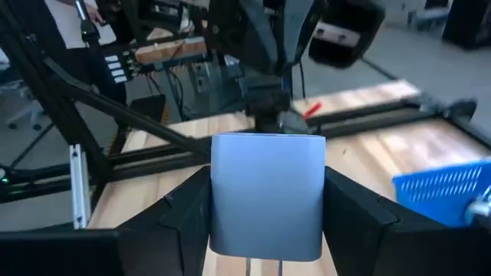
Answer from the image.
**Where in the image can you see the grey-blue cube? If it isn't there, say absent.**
(267, 194)

